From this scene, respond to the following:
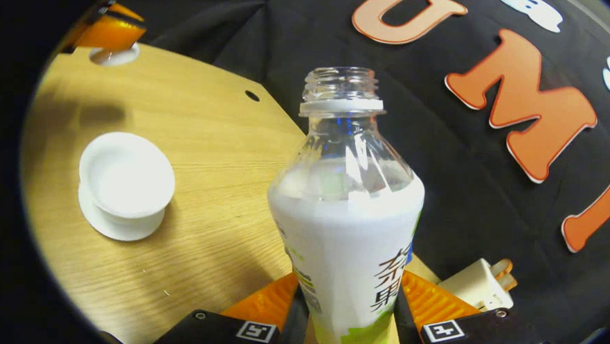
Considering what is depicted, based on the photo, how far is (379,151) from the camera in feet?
0.256

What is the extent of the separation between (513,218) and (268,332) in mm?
566

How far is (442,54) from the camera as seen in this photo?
0.397 m

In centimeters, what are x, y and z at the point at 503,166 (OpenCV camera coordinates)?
(43.8, -1.6, 35.2)

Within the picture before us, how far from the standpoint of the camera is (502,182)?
0.355m

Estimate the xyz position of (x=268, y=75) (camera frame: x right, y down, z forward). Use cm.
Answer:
(-13.7, -37.3, 69.6)

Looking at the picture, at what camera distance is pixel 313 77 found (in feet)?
0.275

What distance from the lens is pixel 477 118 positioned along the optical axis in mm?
379

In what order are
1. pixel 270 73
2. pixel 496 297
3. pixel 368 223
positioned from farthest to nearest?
pixel 270 73
pixel 496 297
pixel 368 223

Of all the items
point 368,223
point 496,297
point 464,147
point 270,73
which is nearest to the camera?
point 368,223

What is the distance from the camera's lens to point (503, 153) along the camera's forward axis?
34.8 centimetres

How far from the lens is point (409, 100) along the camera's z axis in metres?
0.473

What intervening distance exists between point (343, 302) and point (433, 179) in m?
0.474

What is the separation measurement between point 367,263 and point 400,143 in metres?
0.492

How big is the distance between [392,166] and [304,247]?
47 millimetres

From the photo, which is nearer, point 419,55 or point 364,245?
point 364,245

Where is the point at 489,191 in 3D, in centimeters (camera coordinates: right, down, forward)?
(41.4, 5.0, 37.6)

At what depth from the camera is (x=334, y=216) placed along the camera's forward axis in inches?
2.61

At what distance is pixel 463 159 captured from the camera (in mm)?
411

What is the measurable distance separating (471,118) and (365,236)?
50.5 centimetres

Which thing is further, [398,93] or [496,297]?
[398,93]

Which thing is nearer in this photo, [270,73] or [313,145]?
[313,145]

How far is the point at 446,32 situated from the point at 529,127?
0.340 metres
